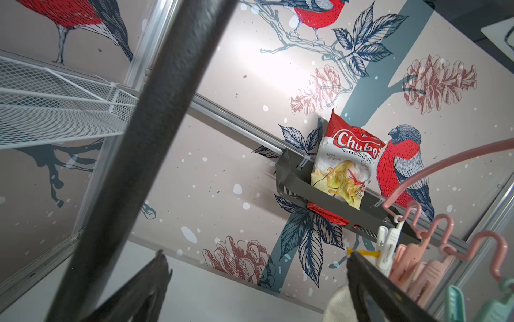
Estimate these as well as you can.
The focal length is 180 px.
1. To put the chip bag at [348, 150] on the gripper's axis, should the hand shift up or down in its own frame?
down
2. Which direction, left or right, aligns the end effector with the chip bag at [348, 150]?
right
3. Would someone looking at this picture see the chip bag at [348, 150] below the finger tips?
no
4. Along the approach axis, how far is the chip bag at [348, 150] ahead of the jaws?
~360 mm
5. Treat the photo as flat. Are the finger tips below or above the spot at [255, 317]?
above
